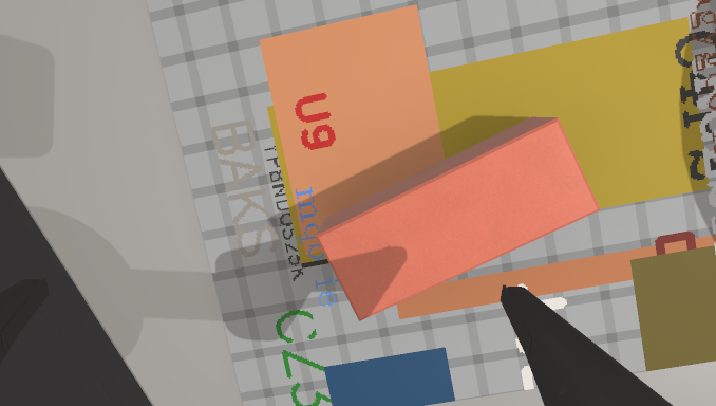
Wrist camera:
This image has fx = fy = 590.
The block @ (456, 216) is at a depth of 18.5 cm.
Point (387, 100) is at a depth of 21.5 cm.
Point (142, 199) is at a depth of 22.6 cm.
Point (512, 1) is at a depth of 20.8 cm.
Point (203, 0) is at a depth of 21.3 cm.
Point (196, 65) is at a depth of 21.6 cm.
